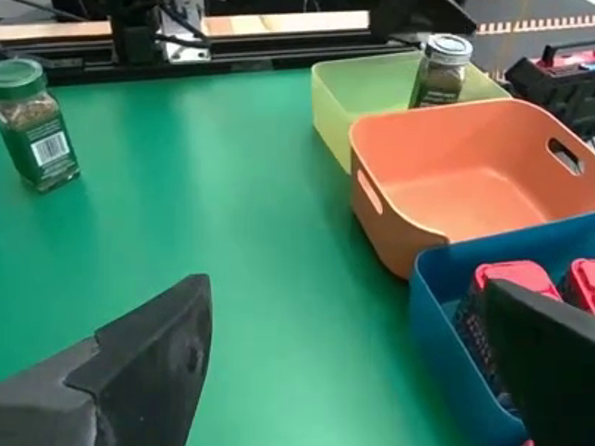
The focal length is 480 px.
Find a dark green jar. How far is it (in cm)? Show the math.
Location: (449, 49)
Edges: (419, 68), (463, 79)
Size in pixels = √((463 - 419)² + (79 - 68)²) = 45 px
Real size ≈ 4.6 cm
Distance = focal length · real size / size in pixels = 480 · 4.6 / 45 = 49.1 cm
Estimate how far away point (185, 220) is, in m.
0.430
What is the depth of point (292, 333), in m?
0.355
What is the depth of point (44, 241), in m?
0.399
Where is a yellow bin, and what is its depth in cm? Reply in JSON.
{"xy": [364, 85], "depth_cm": 55.6}
